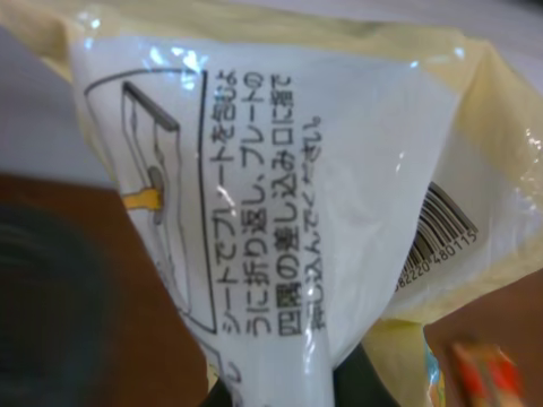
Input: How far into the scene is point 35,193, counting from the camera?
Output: 54cm, roughly.
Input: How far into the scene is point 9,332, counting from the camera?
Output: 43cm, roughly.
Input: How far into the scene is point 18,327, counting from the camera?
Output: 44cm, roughly.
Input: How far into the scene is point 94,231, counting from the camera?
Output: 53cm, roughly.
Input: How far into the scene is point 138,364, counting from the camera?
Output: 44cm, roughly.
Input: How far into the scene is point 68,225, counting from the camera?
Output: 52cm, roughly.
